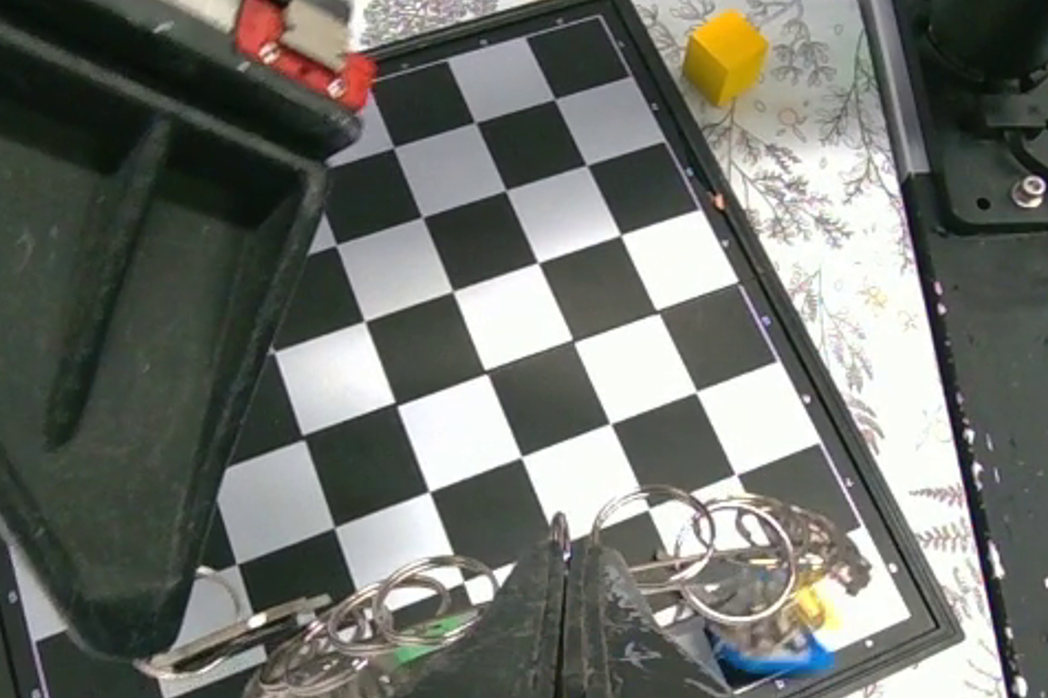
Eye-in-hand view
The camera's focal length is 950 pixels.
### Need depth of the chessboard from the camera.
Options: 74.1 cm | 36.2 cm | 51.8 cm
36.2 cm

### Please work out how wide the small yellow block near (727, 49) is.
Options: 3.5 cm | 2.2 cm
3.5 cm

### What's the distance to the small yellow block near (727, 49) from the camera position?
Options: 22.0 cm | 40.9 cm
40.9 cm

